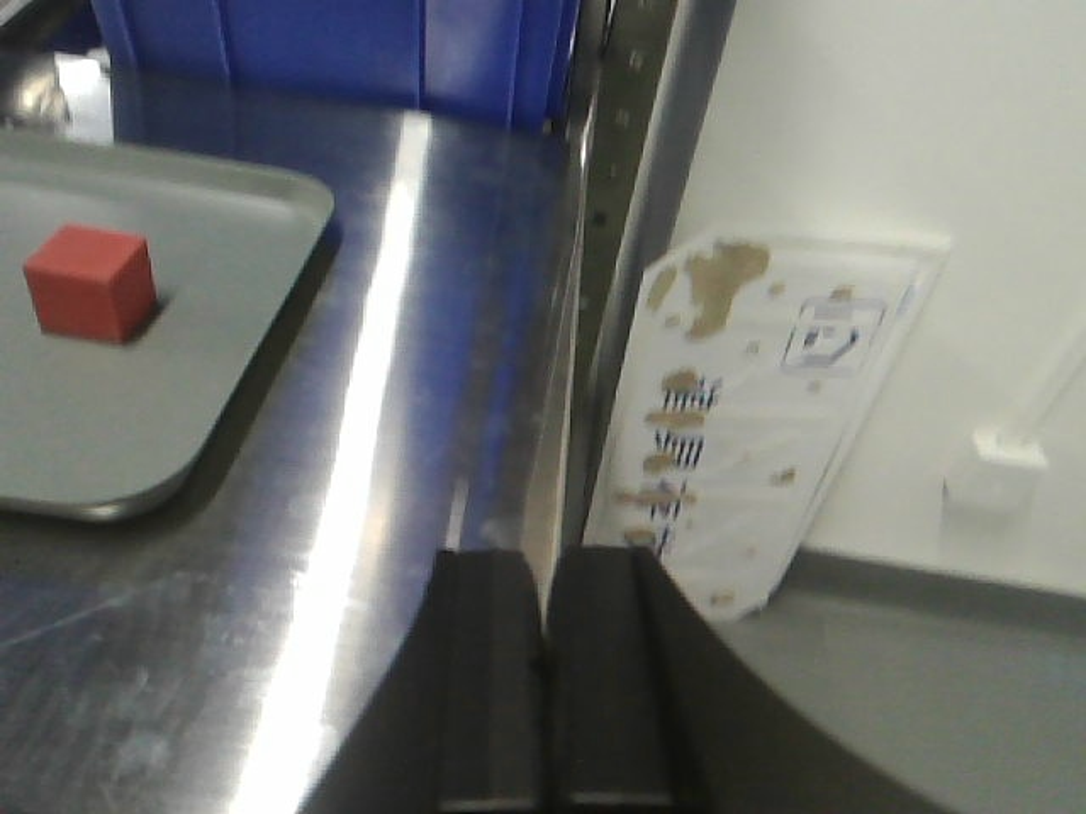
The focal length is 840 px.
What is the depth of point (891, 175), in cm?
81.9
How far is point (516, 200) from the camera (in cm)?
50.6
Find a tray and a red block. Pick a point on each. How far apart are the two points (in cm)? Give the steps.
Tray: pixel (107, 424), depth ≈ 32.0 cm
Red block: pixel (89, 275), depth ≈ 33.2 cm
Difference in the image plane ≈ 6.0 cm
Depth difference = 33.2 − 32.0 = 1.2 cm
Straight-line distance = √(difference in the image plane² + depth difference²) = √(6.0² + 1.2²) = 6.1 cm
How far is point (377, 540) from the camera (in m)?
0.302
